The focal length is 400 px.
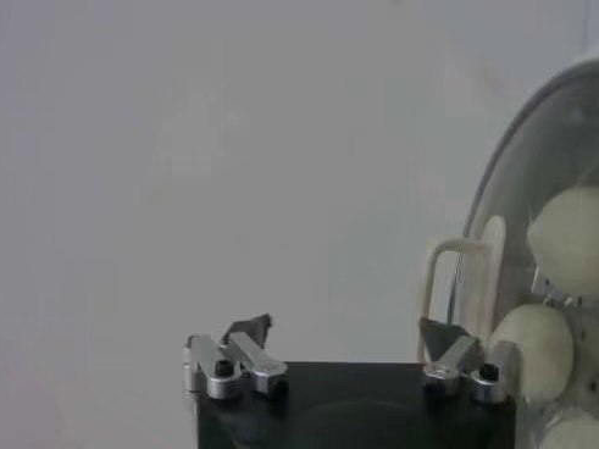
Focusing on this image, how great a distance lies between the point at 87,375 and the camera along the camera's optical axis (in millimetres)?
609

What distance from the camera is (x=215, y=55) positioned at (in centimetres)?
63.9

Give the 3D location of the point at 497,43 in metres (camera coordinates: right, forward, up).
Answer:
(0.308, 0.600, 0.282)

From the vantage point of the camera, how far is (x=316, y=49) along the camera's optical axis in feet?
2.053

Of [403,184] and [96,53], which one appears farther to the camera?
[96,53]

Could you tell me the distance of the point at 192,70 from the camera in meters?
0.640

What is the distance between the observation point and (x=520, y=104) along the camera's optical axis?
58.4 cm

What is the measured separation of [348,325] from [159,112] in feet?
1.420

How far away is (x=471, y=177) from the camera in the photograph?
576mm

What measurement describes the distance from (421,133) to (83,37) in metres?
0.549

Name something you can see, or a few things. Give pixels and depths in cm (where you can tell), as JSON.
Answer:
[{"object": "lid handle", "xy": [449, 275]}, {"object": "bun", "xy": [532, 352], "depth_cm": 28.1}]

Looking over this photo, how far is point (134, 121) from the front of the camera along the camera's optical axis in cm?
64.0

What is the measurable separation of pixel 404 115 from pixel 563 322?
1.298ft

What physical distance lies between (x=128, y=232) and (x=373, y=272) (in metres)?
0.374

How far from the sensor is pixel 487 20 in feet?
1.991

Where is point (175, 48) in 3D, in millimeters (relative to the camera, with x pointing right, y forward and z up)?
(-194, 646, 277)

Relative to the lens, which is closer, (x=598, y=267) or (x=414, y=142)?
(x=598, y=267)
